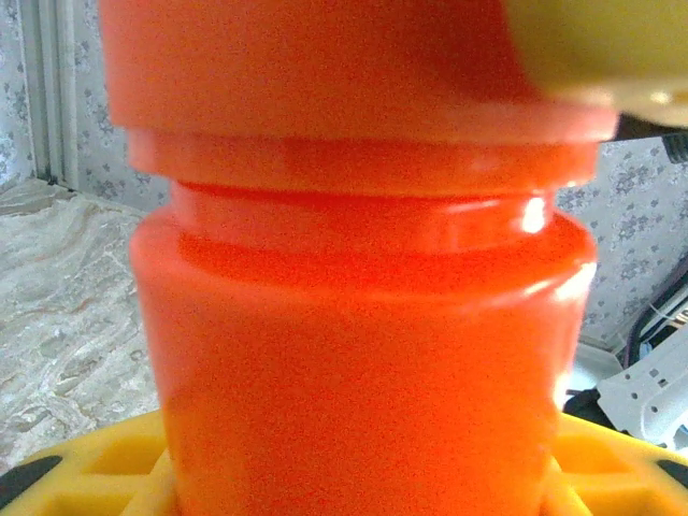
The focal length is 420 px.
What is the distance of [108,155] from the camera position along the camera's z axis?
65.0 centimetres

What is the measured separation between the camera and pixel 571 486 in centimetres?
6.1

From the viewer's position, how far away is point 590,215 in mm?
653

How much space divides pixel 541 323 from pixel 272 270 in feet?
0.103

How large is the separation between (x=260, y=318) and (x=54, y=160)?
754mm

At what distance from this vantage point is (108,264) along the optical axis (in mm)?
530

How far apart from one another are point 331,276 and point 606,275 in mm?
801

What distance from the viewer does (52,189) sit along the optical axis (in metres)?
0.599

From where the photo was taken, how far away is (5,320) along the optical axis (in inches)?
16.89

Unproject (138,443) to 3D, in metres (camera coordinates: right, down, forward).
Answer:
(-0.035, 0.031, 0.070)

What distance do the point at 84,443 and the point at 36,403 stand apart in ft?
1.342

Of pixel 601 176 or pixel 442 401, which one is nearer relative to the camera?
pixel 442 401

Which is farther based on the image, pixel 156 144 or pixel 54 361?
pixel 54 361

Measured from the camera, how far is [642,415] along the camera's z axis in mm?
380

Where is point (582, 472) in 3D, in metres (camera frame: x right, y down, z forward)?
(0.040, 0.037, 0.071)

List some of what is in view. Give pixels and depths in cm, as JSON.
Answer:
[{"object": "bottle", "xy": [360, 356], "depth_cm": 4.5}]

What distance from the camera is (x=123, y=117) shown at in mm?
48

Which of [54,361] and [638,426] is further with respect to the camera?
[54,361]
